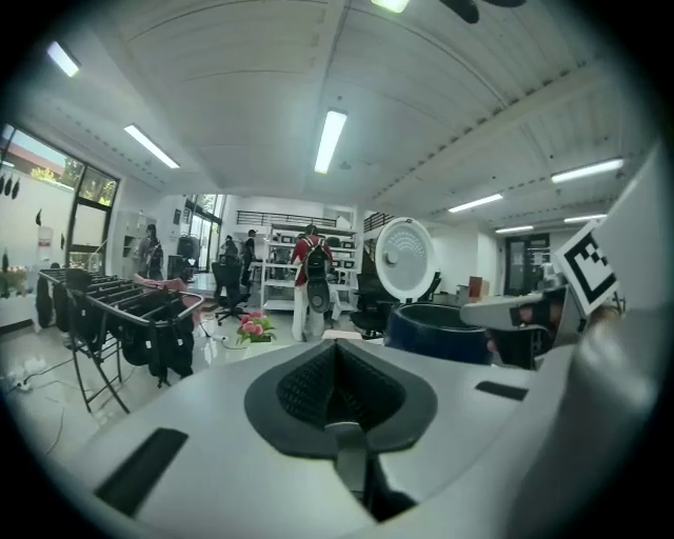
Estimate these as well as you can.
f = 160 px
Along the viewing direction, how far away is the spot at pixel [304, 187]?
[A] 16.9ft [B] 25.0ft [C] 11.4ft [D] 7.7ft
Answer:
C
Which is nearest the camera out of the spot at pixel [455, 240] and the spot at pixel [355, 247]?
[A] the spot at pixel [455, 240] [B] the spot at pixel [355, 247]
Answer:
B
Quick one: the spot at pixel [312, 190] or the spot at pixel [279, 140], which is farther out from the camera?
[A] the spot at pixel [279, 140] [B] the spot at pixel [312, 190]
Answer:
B
Is it the spot at pixel [231, 216] or the spot at pixel [221, 133] that's farther from the camera?
[A] the spot at pixel [231, 216] [B] the spot at pixel [221, 133]
Answer:
A
Can you measure the spot at pixel [231, 216] to the spot at pixel [455, 240]?
[A] 11.9ft [B] 46.1ft [C] 23.4ft
Answer:
C
